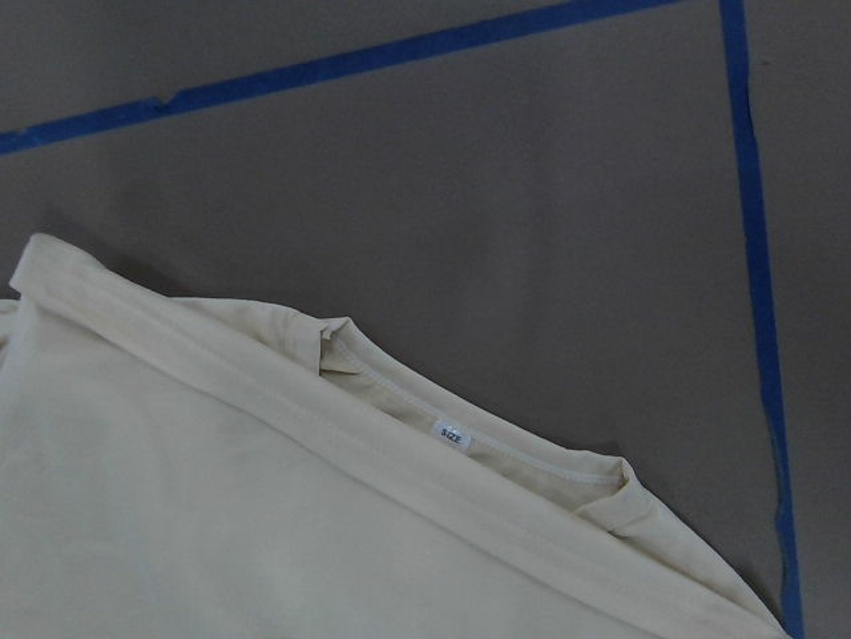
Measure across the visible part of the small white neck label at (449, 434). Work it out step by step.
Actual span ≈ 2.0 cm
Opposite edges: (434, 425), (469, 445)
Span in the image = √((469 - 434)² + (445 - 425)²) = 40 px
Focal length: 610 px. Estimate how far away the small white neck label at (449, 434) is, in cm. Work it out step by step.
Distance = focal length × actual span / span in the image = 610 × 2.0 / 40 = 30.5 cm
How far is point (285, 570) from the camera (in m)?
0.330
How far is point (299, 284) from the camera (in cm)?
30.3
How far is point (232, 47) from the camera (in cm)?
28.4
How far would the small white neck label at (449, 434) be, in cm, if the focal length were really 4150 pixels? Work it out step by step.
Distance = focal length × actual span / span in the image = 4150 × 2.0 / 40 = 207.5 cm
